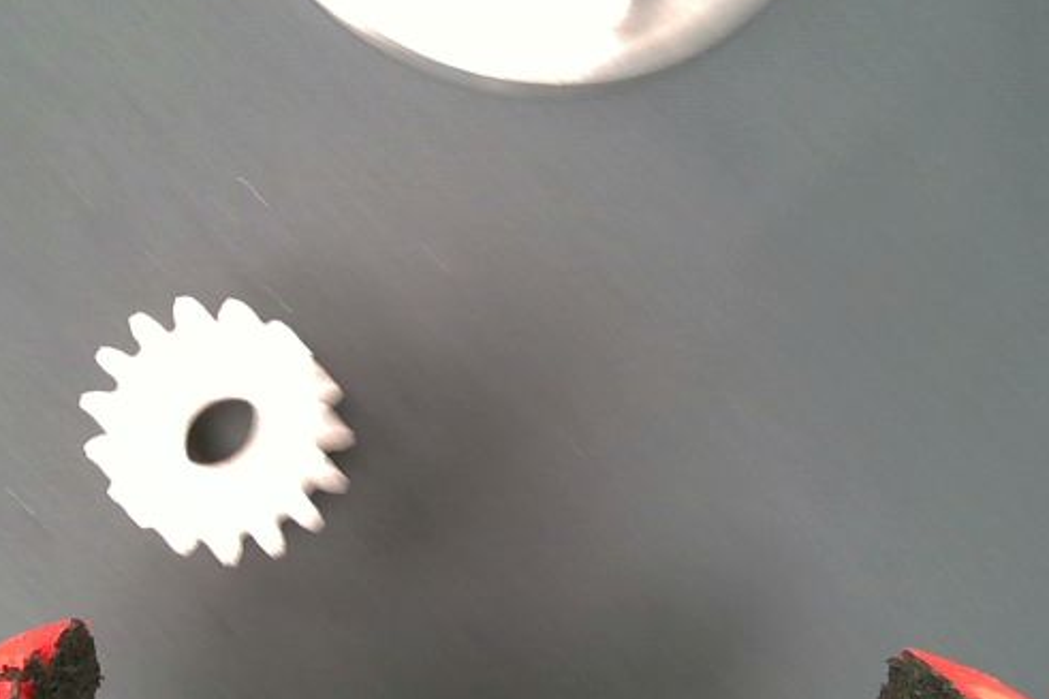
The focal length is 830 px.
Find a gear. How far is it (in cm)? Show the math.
Location: (223, 358)
Endpoints: (137, 346), (310, 529)
Span in the image = √((310 - 137)² + (529 - 346)²) = 252 px
Actual span ≈ 4.2 cm
Depth = focal length × actual span / span in the image = 830 × 4.2 / 252 = 13.8 cm
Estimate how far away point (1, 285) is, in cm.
15.6
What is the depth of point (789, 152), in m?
0.179
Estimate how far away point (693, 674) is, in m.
0.183
